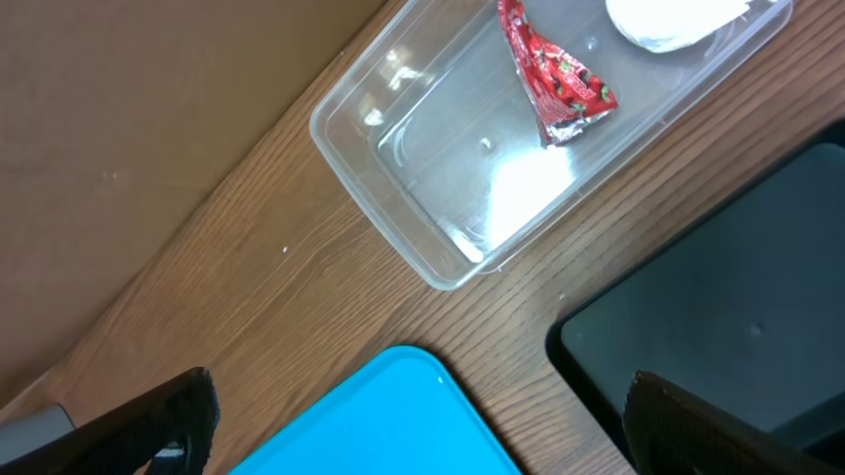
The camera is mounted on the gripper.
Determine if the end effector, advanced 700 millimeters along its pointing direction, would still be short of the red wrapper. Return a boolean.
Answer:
False
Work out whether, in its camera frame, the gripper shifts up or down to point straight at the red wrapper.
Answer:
In the gripper's camera frame, the direction toward the red wrapper is up.
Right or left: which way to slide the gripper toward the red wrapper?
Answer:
Relative to the end effector, the red wrapper falls on the right.
